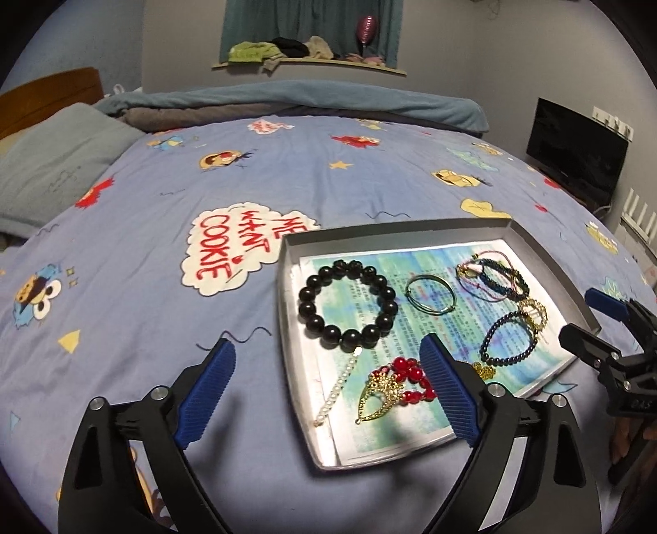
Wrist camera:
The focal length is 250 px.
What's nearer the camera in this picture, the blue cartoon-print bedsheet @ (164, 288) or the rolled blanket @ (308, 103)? blue cartoon-print bedsheet
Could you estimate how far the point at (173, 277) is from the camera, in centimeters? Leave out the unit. 21.3
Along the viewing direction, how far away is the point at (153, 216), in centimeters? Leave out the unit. 29.0
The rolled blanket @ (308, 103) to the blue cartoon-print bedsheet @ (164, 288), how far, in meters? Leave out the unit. 0.927
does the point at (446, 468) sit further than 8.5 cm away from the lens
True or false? True.
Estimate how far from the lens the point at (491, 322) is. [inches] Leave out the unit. 7.7
